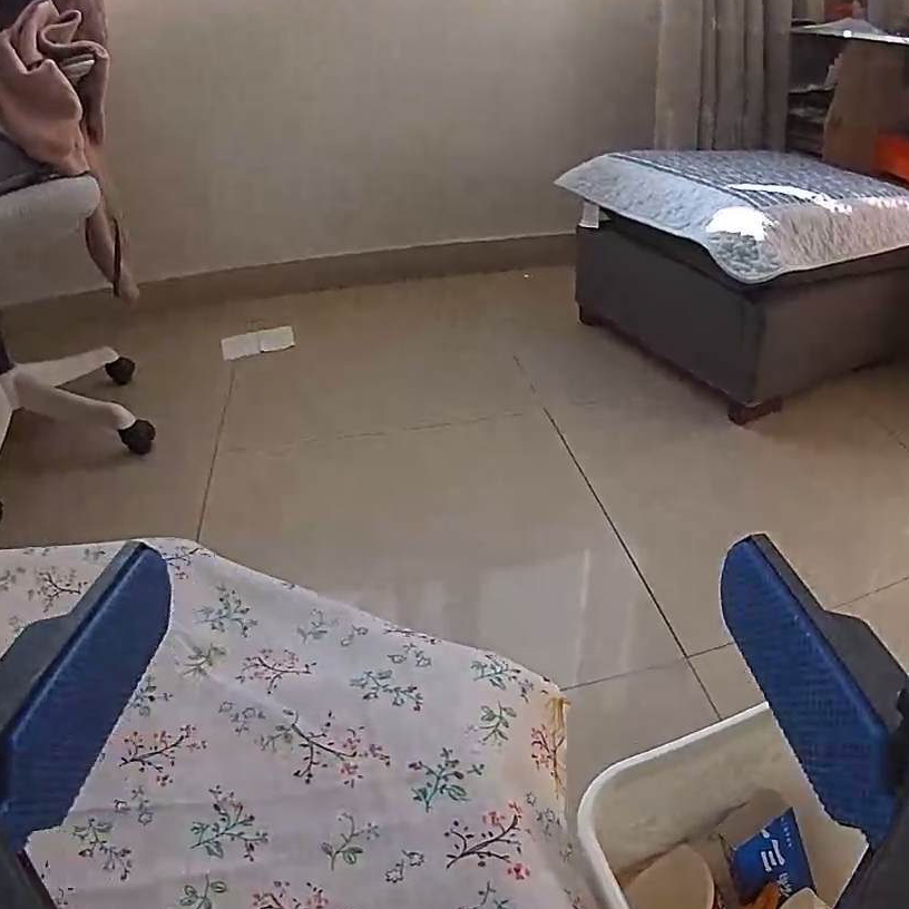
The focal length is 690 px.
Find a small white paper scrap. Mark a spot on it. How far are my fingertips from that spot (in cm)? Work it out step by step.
Where the fingertips would meet: pixel (445, 538), depth ≈ 13.1 cm
Small white paper scrap: pixel (257, 343), depth ≈ 154.0 cm
Forward = object depth - fingertip depth = 154.0 - 13.1 = 140.9 cm
Right of the fingertips ≈ -43.4 cm
Down from the fingertips ≈ -7.0 cm
Total distance = √(forward² + right² + down²) = √(140.9² + (-43.4)² + (-7.0)²) = 147.6 cm
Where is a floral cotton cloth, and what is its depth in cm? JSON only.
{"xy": [283, 748], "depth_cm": 36.0}
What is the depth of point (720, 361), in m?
1.14
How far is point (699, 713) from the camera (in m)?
0.63
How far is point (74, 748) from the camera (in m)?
0.07
